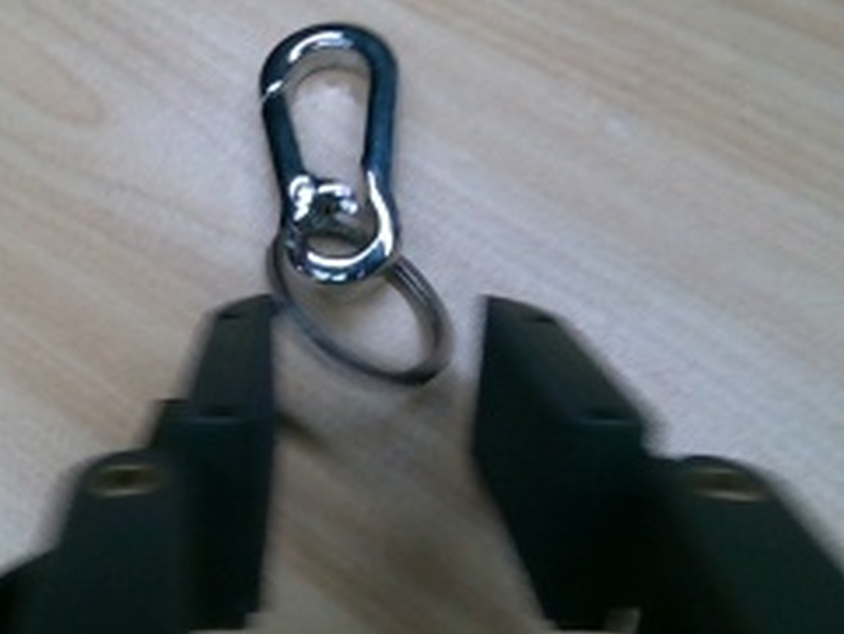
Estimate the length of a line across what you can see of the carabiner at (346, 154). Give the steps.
True span ~ 1.9 cm
Edges: (271, 154), (390, 154)
Span in pixels = 390 - 271 = 119 px
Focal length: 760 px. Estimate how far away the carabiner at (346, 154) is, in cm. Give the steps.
Depth = focal length * true span / span in pixels = 760 * 1.9 / 119 = 12.1 cm
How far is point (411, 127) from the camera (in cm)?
12.8
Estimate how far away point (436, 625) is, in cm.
10.2
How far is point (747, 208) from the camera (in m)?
0.123
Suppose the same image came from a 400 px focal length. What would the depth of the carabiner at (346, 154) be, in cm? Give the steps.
Depth = focal length * true span / span in pixels = 400 * 1.9 / 119 = 6.4 cm
